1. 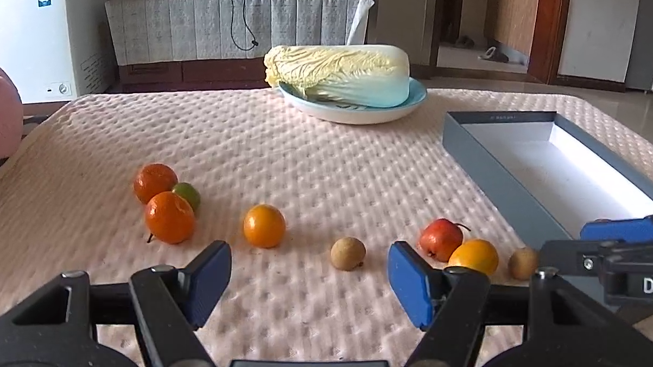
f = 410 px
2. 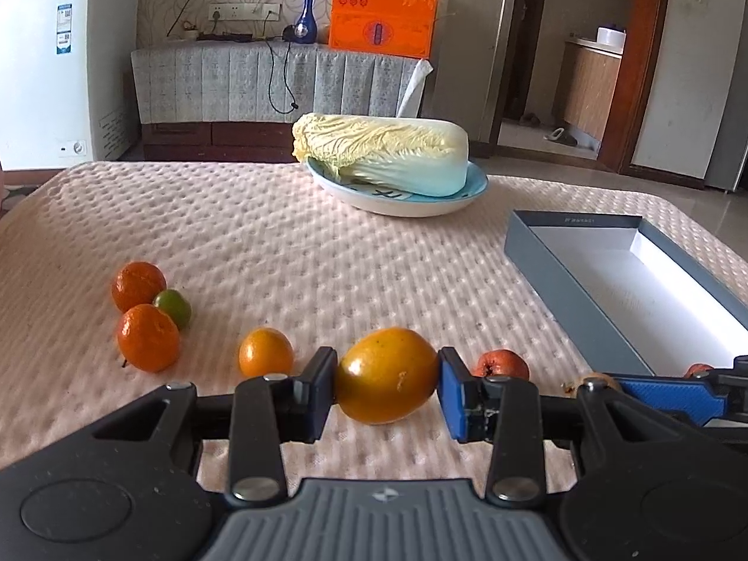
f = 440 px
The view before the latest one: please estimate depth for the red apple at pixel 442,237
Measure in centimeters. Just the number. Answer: 27.7
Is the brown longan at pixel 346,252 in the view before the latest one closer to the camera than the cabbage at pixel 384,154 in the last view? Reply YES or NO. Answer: YES.
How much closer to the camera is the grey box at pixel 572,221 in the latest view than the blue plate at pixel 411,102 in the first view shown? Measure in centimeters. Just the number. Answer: 11.4
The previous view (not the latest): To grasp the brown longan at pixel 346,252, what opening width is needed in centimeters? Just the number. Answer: 2.6
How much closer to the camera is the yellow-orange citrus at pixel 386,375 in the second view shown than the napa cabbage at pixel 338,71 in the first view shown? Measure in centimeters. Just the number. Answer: 38.5
